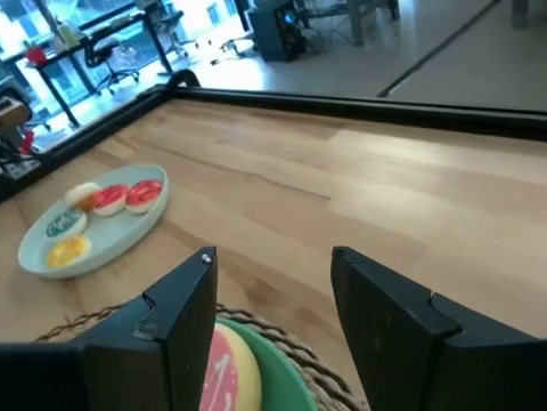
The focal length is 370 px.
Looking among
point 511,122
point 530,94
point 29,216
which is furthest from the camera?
point 530,94

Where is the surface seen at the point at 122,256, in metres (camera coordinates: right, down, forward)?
(-0.151, 0.050, 0.357)

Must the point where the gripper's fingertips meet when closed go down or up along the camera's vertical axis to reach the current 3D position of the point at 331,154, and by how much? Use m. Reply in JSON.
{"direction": "up", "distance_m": 0.070}

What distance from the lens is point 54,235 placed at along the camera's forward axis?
398 mm

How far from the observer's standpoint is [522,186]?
277mm

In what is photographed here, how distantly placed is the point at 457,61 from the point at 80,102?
3.47m

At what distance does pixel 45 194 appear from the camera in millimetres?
545

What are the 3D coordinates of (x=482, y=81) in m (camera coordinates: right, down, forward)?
(1.104, -0.656, 2.025)

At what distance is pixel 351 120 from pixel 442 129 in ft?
0.34

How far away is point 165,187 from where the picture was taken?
1.312 feet

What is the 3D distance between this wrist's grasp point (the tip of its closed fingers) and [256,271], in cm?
18.1

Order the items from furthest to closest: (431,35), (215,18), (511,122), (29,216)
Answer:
(215,18) → (431,35) → (29,216) → (511,122)

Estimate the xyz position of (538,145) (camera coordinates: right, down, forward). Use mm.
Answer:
(209, -47, 306)

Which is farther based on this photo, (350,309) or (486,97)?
(486,97)

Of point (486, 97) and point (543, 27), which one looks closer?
point (486, 97)

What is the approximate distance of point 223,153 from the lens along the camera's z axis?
1.518 ft

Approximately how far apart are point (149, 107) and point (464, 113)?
56.5 cm

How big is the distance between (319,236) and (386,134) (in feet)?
0.50

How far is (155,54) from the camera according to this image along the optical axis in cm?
418.1

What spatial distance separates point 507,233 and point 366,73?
257.1 cm

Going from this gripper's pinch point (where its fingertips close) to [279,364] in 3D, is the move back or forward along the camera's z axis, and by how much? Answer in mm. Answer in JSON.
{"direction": "forward", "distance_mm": 86}

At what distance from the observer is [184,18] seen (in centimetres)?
425.7

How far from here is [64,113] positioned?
359.4 centimetres

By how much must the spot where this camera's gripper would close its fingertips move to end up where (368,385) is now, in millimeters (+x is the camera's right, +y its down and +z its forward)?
(19, 23, -24)

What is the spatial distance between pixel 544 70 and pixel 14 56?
4.12 meters

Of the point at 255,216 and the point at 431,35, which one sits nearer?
the point at 255,216

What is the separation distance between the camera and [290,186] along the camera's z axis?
36.3 cm
